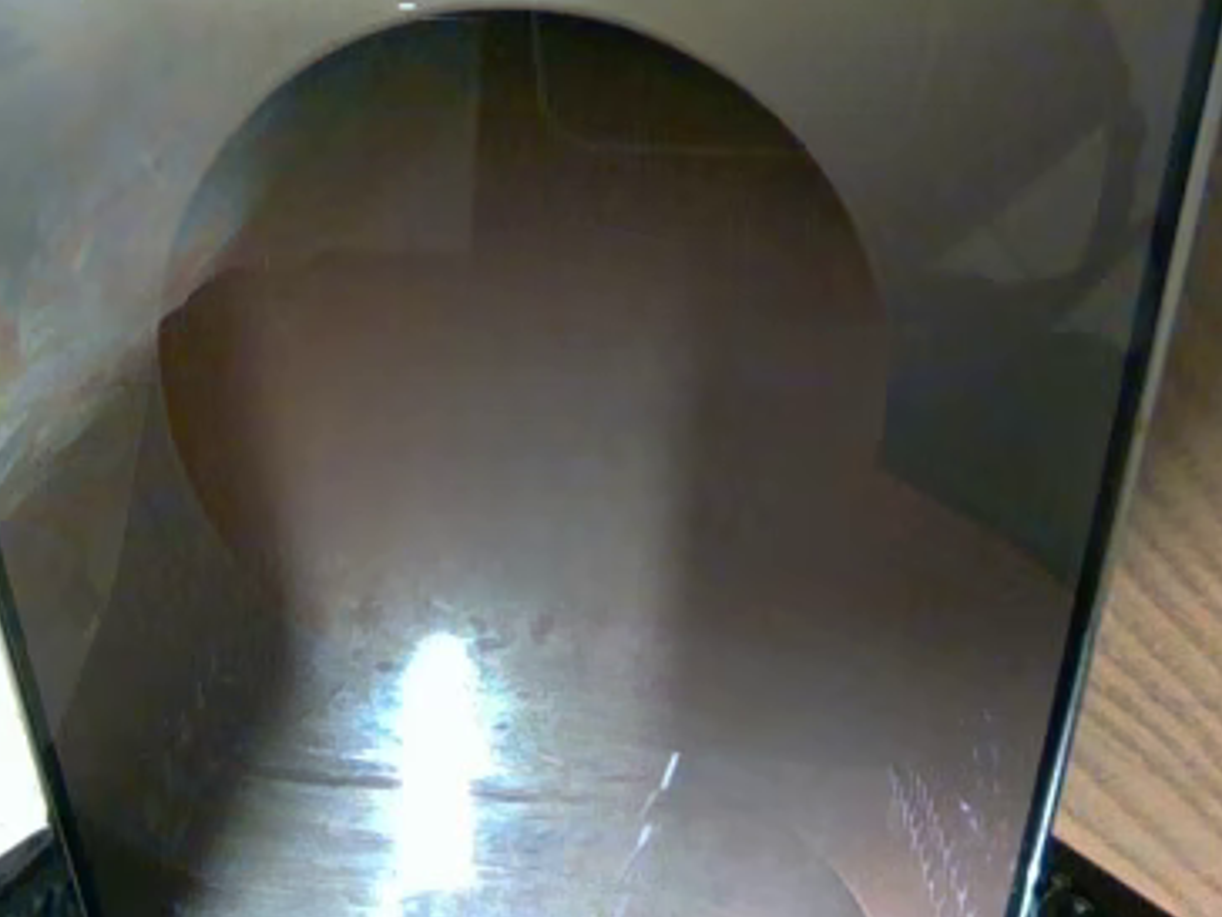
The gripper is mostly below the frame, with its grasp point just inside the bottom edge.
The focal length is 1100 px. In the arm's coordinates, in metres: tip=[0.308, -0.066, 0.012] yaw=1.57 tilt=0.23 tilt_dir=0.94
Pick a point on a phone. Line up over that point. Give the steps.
Phone: pixel (538, 260)
Going straight down, the gripper lands at: (561, 894)
Gap right in the image ≈ -0.001 m
Gap up in the image ≈ 0.057 m
Image right, in the arm's axes = (cos(yaw), sin(yaw)) = (cos(1.57), sin(1.57)) = (0.001, 1.000)
Image up, in the arm's axes = (-sin(yaw), cos(yaw)) = (-1.000, 0.001)
Move = gap right · image right + gap up · image up = -0.001 · (0.001, 1.000) + 0.057 · (-1.000, 0.001) = (-0.057, -0.001) m
New position = tip + move = (0.308, -0.066) + (-0.057, -0.001) = (0.251, -0.067) m
Distance to move = √((-0.057)² + (-0.001)²) = 0.057 m
Lined up before moving (within 0.02 m)? 0.057 ≥ 0.02, so no
